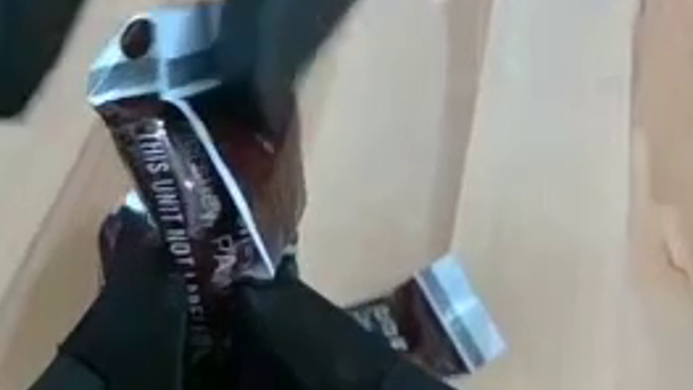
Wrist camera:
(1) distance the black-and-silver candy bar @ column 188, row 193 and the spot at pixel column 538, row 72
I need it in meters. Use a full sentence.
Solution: As the crow flies, the black-and-silver candy bar @ column 188, row 193 to the spot at pixel column 538, row 72 is 0.215 m.
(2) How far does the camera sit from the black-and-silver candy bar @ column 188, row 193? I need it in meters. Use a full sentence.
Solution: The black-and-silver candy bar @ column 188, row 193 has a depth from the camera of 0.096 m.
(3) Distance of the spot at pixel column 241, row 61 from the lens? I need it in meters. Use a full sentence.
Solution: Measured from the camera, the spot at pixel column 241, row 61 is 0.092 m away.
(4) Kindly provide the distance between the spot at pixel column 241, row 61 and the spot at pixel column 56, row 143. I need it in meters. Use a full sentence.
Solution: The vector from the spot at pixel column 241, row 61 to the spot at pixel column 56, row 143 has a length of 0.212 m.
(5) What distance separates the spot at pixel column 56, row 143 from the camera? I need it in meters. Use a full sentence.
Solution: The spot at pixel column 56, row 143 is at a depth of 0.285 m.
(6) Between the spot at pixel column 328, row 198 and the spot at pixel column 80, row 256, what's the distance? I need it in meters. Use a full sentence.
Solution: Taking depth into account, the spot at pixel column 328, row 198 and the spot at pixel column 80, row 256 are 0.077 m apart.
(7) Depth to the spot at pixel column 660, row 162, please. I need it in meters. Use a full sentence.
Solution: In camera coordinates, the spot at pixel column 660, row 162 has a depth of 0.266 m.
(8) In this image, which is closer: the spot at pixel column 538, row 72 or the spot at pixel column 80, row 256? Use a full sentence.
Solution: Measured from the camera, the closer of the spot at pixel column 538, row 72 and the spot at pixel column 80, row 256 is the spot at pixel column 80, row 256.
